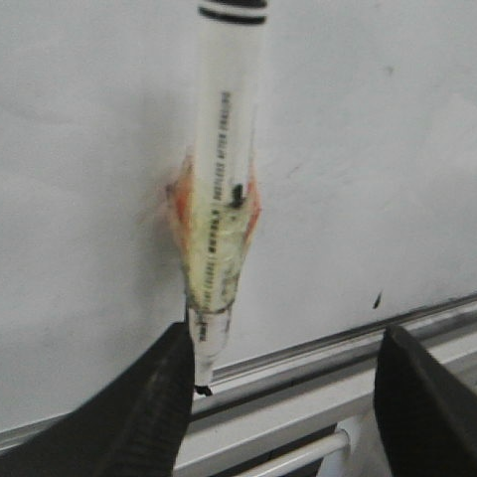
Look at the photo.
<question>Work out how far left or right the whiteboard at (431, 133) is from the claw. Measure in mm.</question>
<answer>right by 59</answer>
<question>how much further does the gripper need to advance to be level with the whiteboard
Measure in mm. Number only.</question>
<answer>98</answer>
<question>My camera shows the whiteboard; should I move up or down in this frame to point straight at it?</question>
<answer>up</answer>
